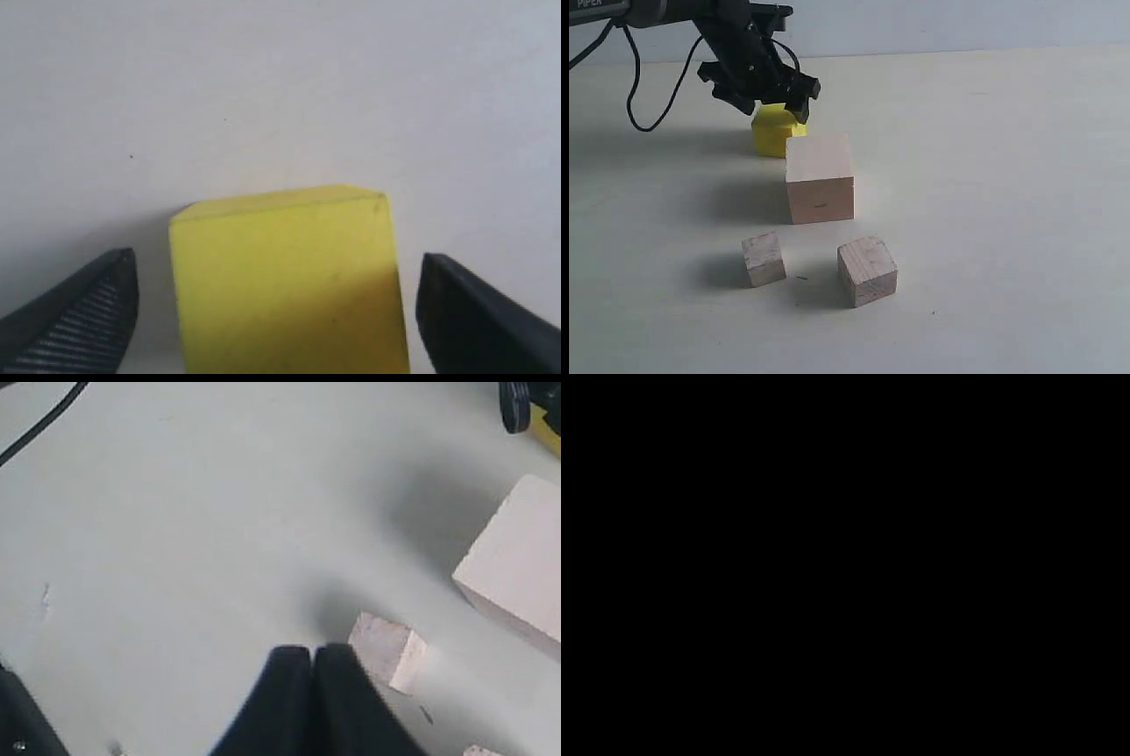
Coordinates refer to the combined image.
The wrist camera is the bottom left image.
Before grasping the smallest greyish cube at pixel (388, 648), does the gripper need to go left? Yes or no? No
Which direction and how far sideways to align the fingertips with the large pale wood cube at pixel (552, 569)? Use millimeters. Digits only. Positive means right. +144
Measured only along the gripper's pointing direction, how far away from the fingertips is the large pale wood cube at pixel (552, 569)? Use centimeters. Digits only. 26.8
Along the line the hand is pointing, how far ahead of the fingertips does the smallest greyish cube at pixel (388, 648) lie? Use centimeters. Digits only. 31.0
